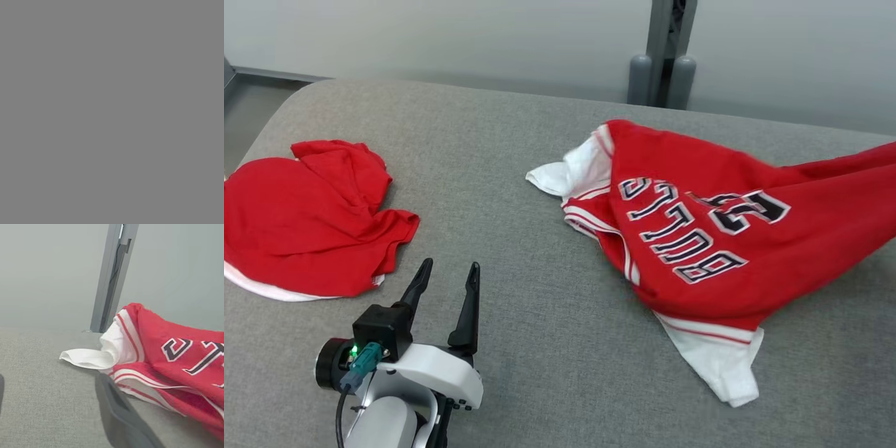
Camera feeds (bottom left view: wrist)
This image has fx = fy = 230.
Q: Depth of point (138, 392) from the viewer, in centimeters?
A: approx. 26.9 cm
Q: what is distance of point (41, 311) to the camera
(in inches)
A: approx. 27.1 in
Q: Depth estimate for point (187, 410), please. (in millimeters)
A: approx. 239 mm
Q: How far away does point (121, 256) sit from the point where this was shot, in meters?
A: approx. 0.673 m
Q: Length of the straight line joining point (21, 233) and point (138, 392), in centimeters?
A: approx. 52.4 cm
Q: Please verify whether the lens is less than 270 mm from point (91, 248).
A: no
